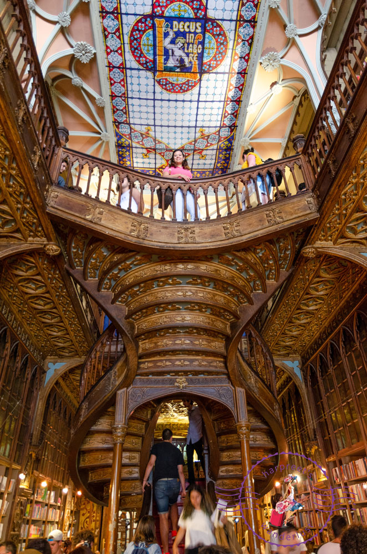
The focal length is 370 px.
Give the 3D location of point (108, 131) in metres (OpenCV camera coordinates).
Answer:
(-1.70, -3.31, 8.49)

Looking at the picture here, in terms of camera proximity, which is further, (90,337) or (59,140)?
(90,337)

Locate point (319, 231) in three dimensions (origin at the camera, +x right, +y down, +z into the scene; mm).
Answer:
(1661, -551, 4555)

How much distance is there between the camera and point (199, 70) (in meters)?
7.77

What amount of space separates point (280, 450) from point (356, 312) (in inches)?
92.8

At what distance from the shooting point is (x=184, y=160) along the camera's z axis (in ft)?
18.9

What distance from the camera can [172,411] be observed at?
417 inches

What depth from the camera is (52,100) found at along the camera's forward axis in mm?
7965

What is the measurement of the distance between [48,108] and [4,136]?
1.02 m

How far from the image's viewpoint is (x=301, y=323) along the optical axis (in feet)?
22.4

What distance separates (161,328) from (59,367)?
12.6ft

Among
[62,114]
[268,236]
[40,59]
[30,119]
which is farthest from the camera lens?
[62,114]

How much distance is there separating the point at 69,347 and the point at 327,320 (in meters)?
4.90

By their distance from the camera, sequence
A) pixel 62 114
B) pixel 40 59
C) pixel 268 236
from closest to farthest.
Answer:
pixel 268 236 < pixel 40 59 < pixel 62 114

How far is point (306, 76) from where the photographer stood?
6.84 metres

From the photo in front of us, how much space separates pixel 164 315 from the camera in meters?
4.98

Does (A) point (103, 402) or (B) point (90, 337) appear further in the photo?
(B) point (90, 337)

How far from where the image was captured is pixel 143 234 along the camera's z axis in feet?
14.5

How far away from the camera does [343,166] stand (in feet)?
12.3

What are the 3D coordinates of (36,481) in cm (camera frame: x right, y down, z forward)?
(-288, 402, 734)

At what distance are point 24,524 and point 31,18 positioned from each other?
8.88m

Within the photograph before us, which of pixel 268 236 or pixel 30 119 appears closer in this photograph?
pixel 30 119

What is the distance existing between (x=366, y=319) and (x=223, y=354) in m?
2.13
